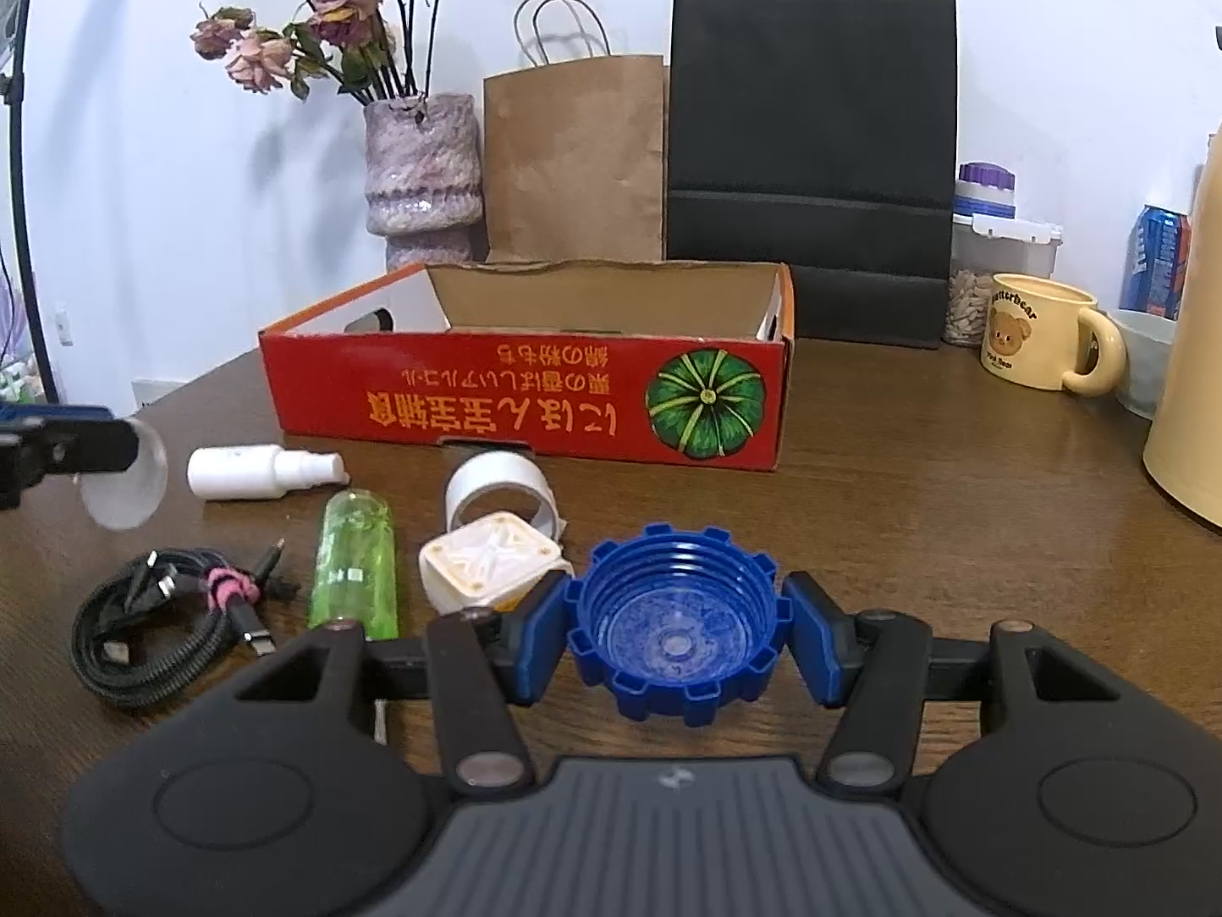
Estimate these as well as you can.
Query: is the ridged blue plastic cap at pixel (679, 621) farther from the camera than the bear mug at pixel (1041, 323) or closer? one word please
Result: closer
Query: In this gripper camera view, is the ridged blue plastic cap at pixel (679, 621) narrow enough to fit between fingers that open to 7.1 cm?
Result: yes
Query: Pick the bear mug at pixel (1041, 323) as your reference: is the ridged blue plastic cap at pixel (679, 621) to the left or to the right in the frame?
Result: left
